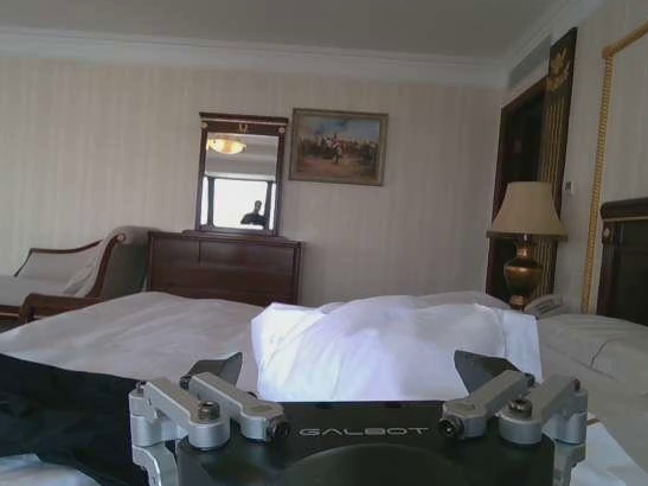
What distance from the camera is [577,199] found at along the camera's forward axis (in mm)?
2566

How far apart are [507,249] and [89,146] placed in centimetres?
361.3

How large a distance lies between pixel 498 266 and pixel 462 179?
30.67 inches

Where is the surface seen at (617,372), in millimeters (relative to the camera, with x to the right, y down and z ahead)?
(881, 389, 1382)

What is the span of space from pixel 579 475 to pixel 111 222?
13.858ft

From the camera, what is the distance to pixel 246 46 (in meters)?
3.943

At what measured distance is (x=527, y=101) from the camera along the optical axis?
337.7cm

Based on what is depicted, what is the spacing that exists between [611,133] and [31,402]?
2.571 meters

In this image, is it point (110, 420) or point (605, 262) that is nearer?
point (110, 420)

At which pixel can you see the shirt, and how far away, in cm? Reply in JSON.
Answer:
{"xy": [37, 408], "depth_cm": 67.1}

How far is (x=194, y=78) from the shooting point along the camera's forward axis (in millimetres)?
3981

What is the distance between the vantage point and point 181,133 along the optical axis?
399.0 cm

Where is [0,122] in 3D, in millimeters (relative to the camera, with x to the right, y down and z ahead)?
(-2783, -1035, 4014)

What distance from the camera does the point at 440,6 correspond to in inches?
122.32

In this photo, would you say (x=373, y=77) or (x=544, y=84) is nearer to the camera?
(x=544, y=84)

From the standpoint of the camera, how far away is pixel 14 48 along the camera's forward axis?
13.131ft

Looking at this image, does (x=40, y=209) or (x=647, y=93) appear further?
(x=40, y=209)

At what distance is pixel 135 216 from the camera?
13.145ft
